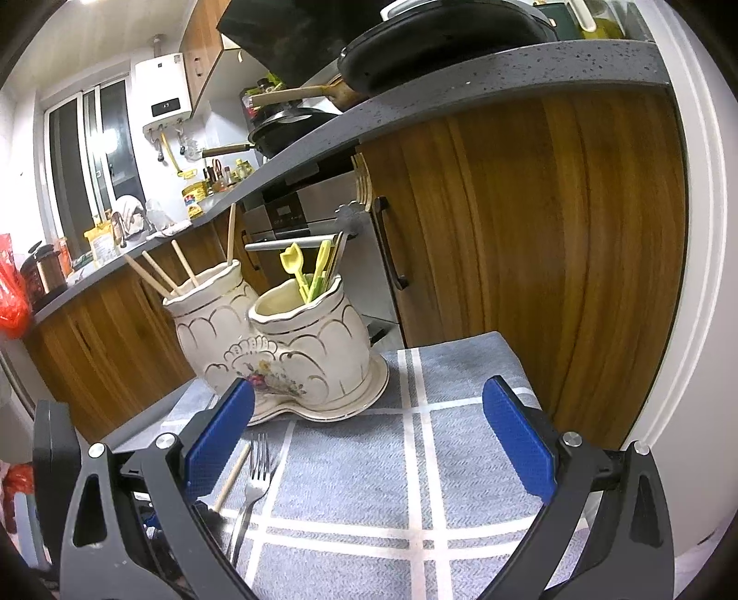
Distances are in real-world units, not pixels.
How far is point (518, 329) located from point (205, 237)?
132.6cm

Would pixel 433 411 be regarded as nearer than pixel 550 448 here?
No

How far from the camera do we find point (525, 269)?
30.1 centimetres

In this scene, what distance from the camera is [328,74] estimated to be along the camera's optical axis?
0.914 meters

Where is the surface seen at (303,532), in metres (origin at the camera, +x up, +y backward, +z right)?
(-0.162, -0.148, -0.044)

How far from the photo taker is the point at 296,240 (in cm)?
57.3

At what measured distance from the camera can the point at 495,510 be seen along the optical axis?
0.130 metres

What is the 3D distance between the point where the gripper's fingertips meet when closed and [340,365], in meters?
0.085

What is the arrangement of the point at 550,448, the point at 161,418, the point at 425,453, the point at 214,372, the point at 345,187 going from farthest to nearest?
the point at 161,418, the point at 345,187, the point at 214,372, the point at 425,453, the point at 550,448

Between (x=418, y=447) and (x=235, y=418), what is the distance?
155 millimetres

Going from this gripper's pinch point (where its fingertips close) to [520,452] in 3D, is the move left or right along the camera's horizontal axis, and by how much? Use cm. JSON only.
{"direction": "right", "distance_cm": 4.8}

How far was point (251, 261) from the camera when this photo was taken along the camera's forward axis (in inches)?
37.88

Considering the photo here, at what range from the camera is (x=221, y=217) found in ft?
3.446

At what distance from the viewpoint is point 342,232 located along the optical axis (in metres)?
0.218

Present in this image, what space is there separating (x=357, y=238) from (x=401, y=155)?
0.184m

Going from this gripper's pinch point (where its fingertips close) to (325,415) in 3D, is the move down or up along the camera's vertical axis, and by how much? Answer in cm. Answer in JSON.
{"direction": "down", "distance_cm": 5.8}

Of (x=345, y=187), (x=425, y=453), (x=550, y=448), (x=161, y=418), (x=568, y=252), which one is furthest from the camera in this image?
(x=161, y=418)

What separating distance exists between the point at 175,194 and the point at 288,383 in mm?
1801

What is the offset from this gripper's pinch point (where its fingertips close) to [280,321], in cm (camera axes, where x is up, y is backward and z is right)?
(2.3, -6.2, -6.1)

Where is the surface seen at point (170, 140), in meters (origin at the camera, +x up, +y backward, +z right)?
(1.055, -1.293, -1.273)

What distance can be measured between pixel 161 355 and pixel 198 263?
481mm

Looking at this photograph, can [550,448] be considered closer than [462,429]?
Yes

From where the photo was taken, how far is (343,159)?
1.574ft

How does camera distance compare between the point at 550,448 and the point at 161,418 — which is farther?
the point at 161,418

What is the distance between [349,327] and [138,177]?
199.5 centimetres

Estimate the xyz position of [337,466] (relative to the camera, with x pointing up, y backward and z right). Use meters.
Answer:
(-0.131, -0.201, -0.023)

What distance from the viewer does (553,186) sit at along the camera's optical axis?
0.229m
